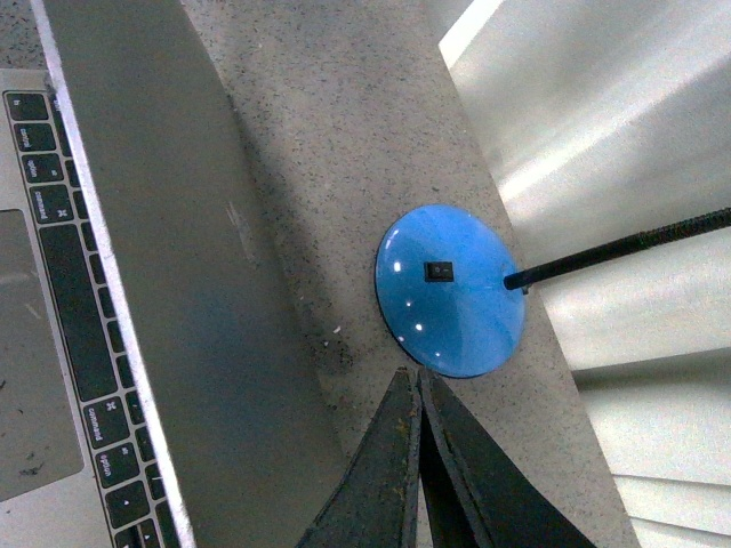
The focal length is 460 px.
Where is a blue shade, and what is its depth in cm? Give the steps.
Location: (460, 325)
Edge pixels: (425, 207), (473, 376)
Apparent size = √((473 − 425)² + (376 − 207)²) = 176 px
Actual size ≈ 13.8 cm
Depth = focal length × actual size ÷ apparent size = 460 × 13.8 ÷ 176 = 36.1 cm
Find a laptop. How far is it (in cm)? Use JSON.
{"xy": [166, 421], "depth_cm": 7.8}
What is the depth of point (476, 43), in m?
0.425
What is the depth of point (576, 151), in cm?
36.4
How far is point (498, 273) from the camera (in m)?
0.362
